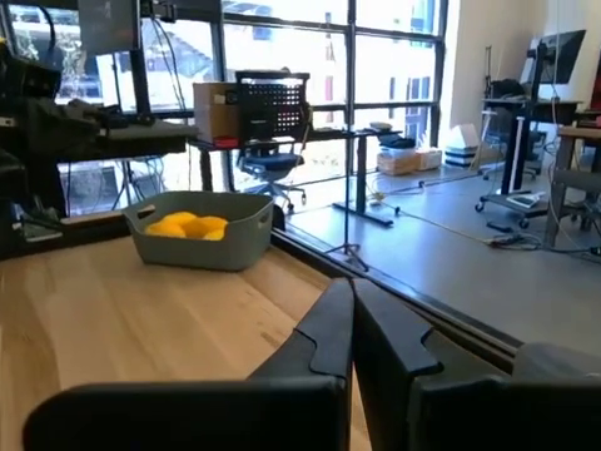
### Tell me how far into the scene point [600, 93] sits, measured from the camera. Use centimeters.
Approximately 378.2 cm.

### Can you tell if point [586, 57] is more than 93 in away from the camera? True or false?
True.

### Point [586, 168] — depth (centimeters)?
It's 285.4 cm away.

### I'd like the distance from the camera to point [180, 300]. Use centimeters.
About 50.2 cm.

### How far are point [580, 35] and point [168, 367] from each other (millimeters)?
Just about 4603 mm.

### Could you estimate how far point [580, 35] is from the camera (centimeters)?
Roughly 358.9 cm from the viewpoint.

